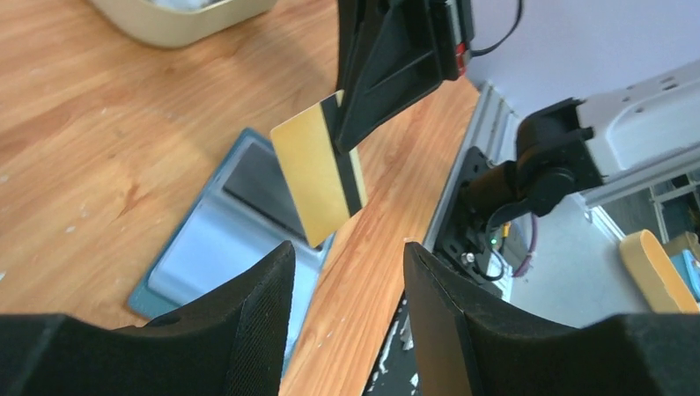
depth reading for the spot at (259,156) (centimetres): 29.0
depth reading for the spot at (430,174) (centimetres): 43.4
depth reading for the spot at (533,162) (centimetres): 35.4
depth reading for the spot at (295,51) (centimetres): 38.4
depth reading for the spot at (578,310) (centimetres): 51.1
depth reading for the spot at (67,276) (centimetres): 19.7
